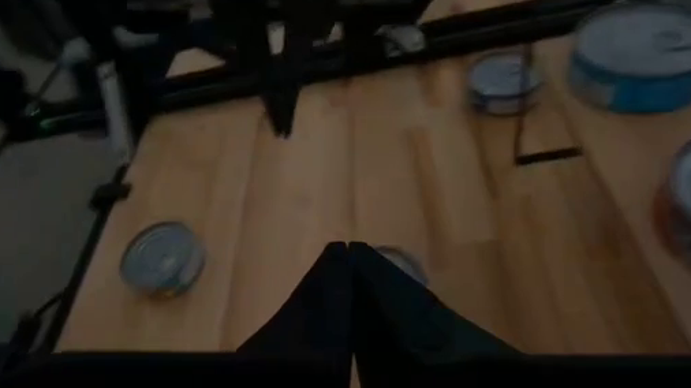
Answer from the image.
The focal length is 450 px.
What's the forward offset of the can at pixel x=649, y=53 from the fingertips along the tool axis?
Something like 8.1 inches.
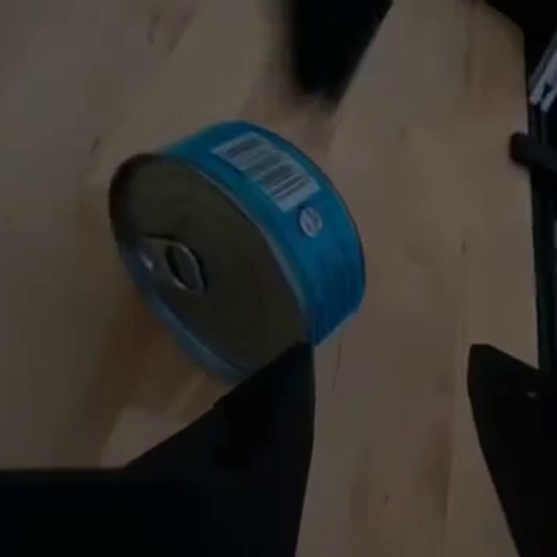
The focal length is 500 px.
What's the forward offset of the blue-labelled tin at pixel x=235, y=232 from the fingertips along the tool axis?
Something like 1.2 inches.
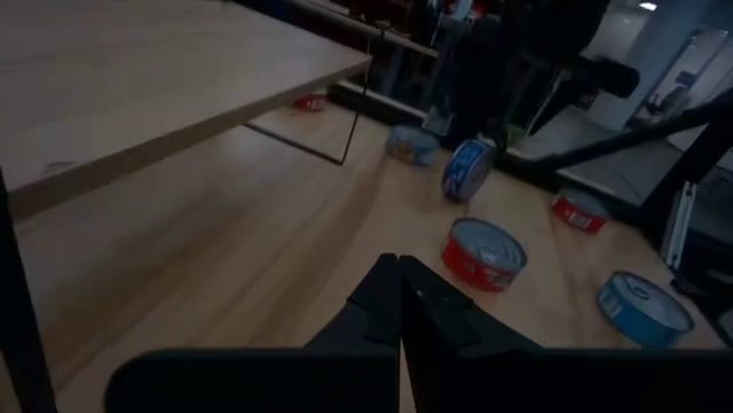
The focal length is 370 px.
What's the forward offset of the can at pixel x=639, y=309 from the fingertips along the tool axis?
Something like 8.8 inches.
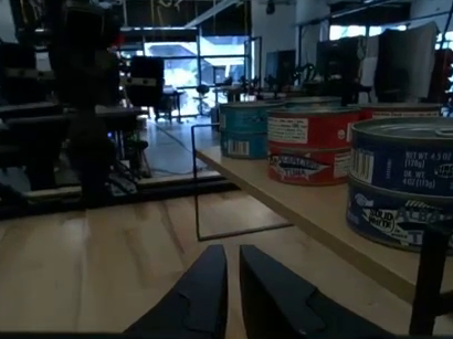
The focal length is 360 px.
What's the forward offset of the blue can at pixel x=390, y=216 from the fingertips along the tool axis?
Something like 3.3 inches.
